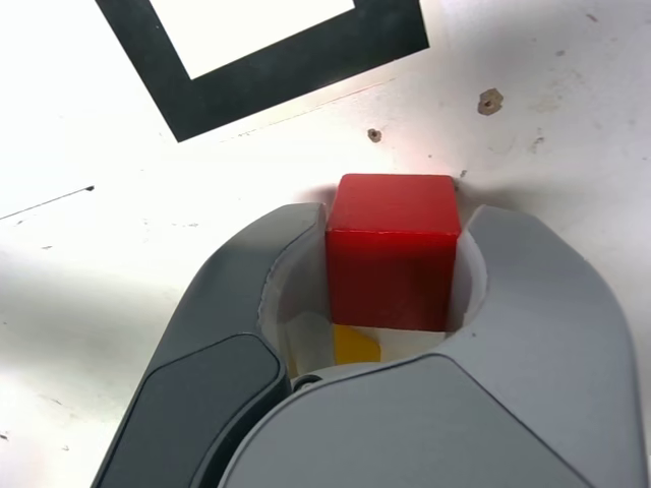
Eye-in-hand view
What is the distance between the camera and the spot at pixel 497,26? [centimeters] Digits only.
12
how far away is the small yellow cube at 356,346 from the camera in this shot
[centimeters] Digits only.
19
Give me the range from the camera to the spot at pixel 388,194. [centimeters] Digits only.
13
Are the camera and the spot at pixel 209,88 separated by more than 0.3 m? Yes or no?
No
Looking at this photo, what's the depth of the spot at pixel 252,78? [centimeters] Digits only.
14
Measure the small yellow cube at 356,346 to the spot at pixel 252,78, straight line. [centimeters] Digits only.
13
